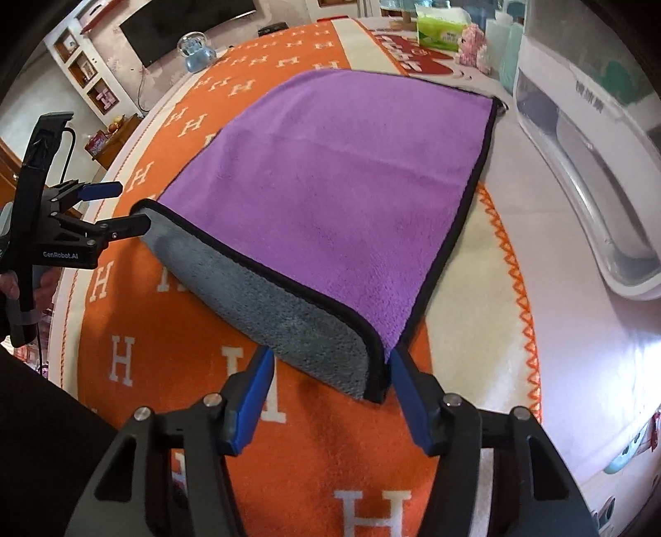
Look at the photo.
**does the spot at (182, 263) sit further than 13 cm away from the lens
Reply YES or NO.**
YES

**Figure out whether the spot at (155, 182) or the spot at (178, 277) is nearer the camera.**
the spot at (178, 277)

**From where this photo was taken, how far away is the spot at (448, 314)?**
about 13.7 cm

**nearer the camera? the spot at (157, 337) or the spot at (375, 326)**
the spot at (375, 326)

